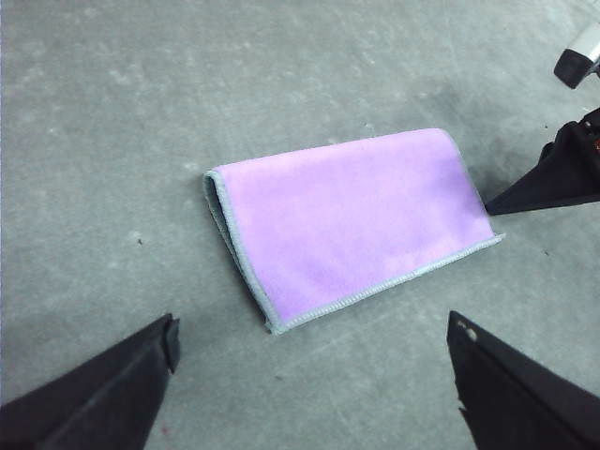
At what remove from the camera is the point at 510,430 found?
9.4cm

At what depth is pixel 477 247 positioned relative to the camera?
14.32 inches

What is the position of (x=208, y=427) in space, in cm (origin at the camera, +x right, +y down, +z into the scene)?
(-5.7, 11.2, 23.6)

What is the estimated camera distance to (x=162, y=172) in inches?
11.90

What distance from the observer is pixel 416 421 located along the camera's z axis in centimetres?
27.8

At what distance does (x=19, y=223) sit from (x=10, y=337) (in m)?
0.068

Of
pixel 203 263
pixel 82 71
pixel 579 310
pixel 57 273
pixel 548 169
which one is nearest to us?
pixel 57 273

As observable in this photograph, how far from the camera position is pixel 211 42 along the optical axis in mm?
379

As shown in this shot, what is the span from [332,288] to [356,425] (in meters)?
0.086

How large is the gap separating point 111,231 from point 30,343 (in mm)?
76

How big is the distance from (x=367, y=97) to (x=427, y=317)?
220 mm

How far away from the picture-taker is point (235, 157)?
1.081ft

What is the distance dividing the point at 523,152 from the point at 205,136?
0.336m

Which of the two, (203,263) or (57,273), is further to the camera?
(203,263)

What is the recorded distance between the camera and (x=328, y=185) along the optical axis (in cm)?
33.2

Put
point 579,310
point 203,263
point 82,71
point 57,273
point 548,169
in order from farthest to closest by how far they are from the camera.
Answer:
point 579,310
point 548,169
point 82,71
point 203,263
point 57,273

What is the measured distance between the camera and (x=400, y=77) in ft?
1.480

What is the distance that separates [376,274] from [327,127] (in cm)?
14.4

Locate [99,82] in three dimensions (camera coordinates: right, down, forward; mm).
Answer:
(-159, -107, 321)

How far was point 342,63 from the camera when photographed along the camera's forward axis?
428 mm

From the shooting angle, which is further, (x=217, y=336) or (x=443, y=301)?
(x=443, y=301)

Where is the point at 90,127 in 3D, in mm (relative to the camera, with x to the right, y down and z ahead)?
(-155, -67, 300)

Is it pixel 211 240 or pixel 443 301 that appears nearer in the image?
pixel 211 240
